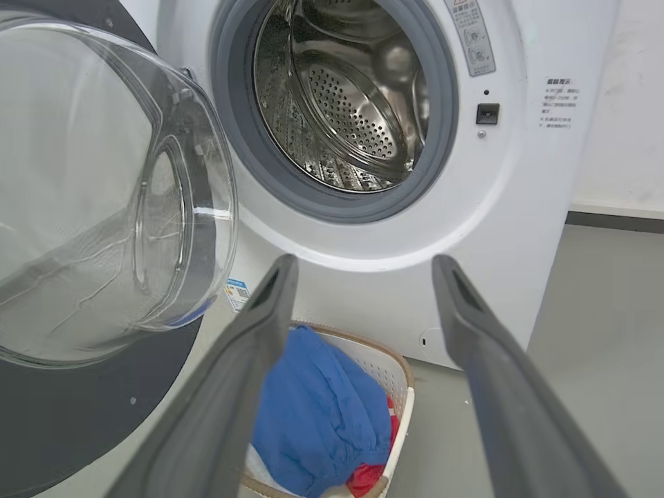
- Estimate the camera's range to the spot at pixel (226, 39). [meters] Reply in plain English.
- The spot at pixel (226, 39) appears at a camera distance of 0.445 meters.
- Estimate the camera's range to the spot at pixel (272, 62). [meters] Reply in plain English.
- The spot at pixel (272, 62) appears at a camera distance of 0.730 meters.
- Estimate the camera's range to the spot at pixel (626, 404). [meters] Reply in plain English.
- The spot at pixel (626, 404) appears at a camera distance of 0.546 meters.
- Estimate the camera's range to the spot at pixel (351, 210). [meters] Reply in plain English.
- The spot at pixel (351, 210) appears at a camera distance of 0.521 meters.
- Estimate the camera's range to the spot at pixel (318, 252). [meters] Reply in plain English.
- The spot at pixel (318, 252) appears at a camera distance of 0.593 meters.
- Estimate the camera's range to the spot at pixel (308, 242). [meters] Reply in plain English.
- The spot at pixel (308, 242) appears at a camera distance of 0.592 meters.
